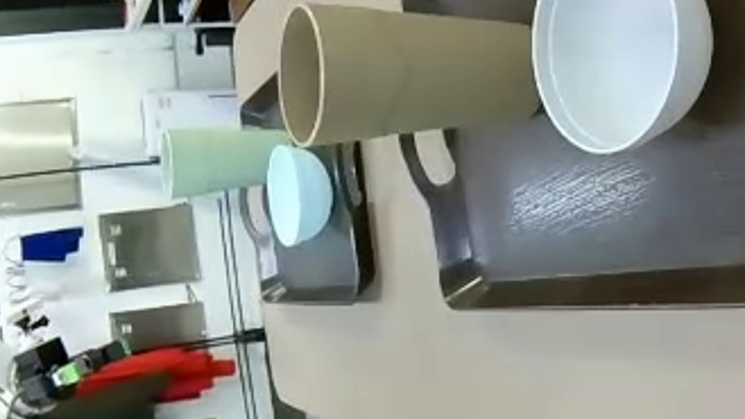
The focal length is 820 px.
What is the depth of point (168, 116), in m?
4.527
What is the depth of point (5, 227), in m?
4.135
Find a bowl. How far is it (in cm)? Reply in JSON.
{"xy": [619, 28], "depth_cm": 44.1}
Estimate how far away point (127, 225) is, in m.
4.466
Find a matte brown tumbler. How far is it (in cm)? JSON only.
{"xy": [367, 73], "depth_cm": 46.7}
